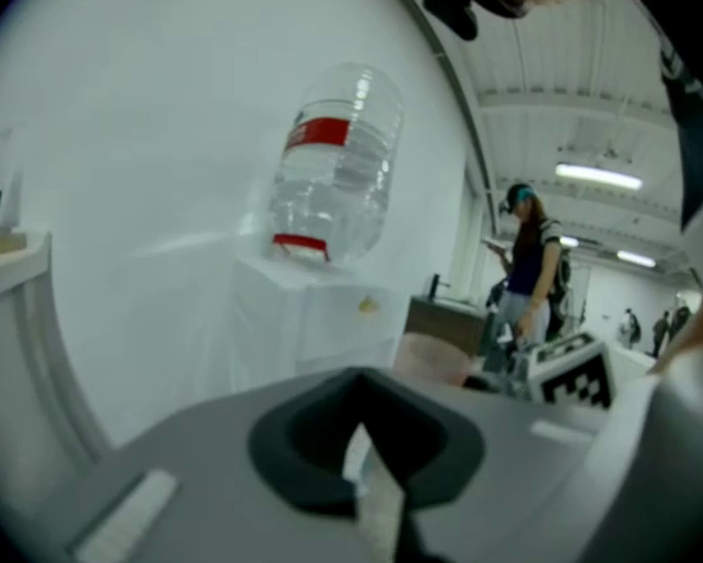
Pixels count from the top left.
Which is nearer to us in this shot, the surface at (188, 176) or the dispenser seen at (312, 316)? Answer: the dispenser seen at (312, 316)
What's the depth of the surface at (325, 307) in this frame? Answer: around 24.4 centimetres
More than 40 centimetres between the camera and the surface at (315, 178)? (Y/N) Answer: N
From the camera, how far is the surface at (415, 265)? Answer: around 122.0 centimetres
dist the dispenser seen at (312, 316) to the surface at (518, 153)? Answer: around 383.3 centimetres
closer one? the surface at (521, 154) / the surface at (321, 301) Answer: the surface at (321, 301)
